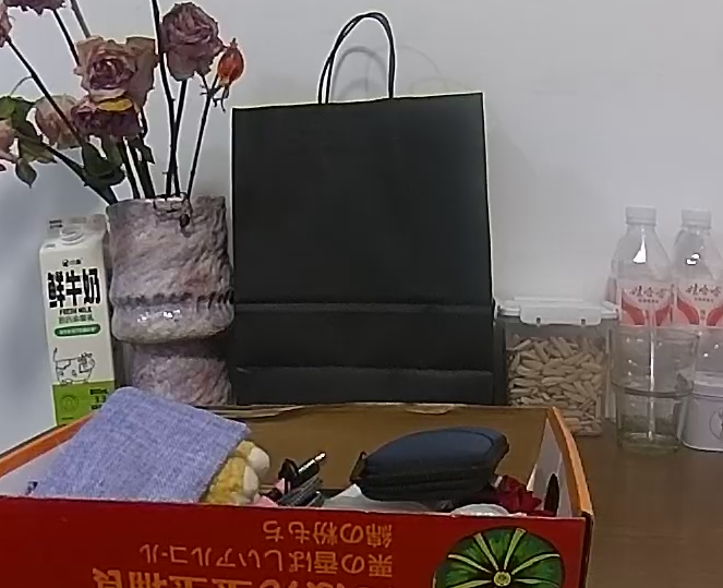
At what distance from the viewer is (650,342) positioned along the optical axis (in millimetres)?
754

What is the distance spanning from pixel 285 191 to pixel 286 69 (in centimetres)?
18.5

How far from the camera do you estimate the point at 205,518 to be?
1.170ft

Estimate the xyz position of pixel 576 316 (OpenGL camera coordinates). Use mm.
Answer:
(202, -15, -754)

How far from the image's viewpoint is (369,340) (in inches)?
30.97

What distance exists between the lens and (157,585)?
36.6 centimetres

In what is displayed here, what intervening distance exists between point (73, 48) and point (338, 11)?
0.301m

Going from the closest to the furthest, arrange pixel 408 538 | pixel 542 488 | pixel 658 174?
pixel 408 538
pixel 542 488
pixel 658 174

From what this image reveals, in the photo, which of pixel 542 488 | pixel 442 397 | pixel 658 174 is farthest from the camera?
pixel 658 174

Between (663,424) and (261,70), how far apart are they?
0.567 m

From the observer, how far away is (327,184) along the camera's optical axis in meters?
0.790

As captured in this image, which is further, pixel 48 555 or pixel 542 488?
pixel 542 488

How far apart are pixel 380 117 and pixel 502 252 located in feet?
0.672

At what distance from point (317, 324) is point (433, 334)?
0.370ft

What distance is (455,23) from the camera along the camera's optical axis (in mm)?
864

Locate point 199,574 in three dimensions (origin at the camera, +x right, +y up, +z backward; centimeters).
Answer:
(-7.6, -13.1, -36.1)

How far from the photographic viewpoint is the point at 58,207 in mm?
955

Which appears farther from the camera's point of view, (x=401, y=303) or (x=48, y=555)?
(x=401, y=303)

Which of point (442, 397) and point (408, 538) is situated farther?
point (442, 397)

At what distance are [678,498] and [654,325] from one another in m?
0.242

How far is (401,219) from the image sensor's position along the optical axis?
0.776 m

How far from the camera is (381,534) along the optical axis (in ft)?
1.136

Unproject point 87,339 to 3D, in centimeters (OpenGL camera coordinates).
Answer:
(-29.6, -4.3, -85.5)
